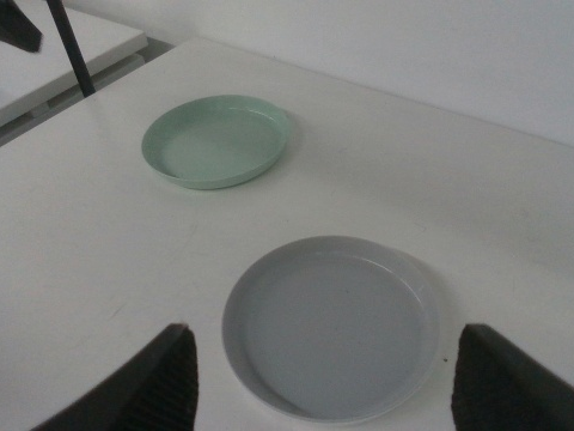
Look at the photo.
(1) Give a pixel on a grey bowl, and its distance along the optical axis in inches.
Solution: x=333, y=326, 19 inches
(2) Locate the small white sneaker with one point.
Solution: No small white sneaker in view, so I can't say.
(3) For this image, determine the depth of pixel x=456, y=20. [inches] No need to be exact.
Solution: Pixel x=456, y=20 appears at a camera distance of 25 inches.
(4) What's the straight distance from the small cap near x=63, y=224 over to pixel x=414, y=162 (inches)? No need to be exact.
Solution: I don't see the small cap anywhere in the frame.
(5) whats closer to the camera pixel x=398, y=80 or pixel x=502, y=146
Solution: The nearer to the camera, of pixel x=398, y=80 and pixel x=502, y=146, is pixel x=502, y=146.
